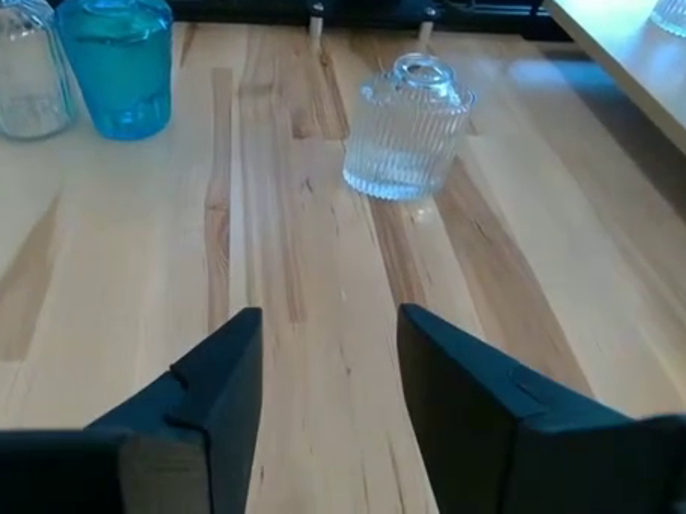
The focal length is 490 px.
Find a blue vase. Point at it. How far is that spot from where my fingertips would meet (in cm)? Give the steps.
Where the fingertips would meet: at (332, 325), depth ≈ 10.9 cm
Blue vase: at (113, 18), depth ≈ 28.5 cm
Forward = object depth - fingertip depth = 28.5 - 10.9 = 17.6 cm
Right of the fingertips ≈ -11.1 cm
Down from the fingertips ≈ -15.0 cm
Straight-line distance = √(forward² + right² + down²) = √(17.6² + (-11.1)² + (-15.0)²) = 25.7 cm
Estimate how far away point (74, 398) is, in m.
0.22
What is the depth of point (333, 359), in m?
0.24
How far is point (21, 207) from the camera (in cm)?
29.0
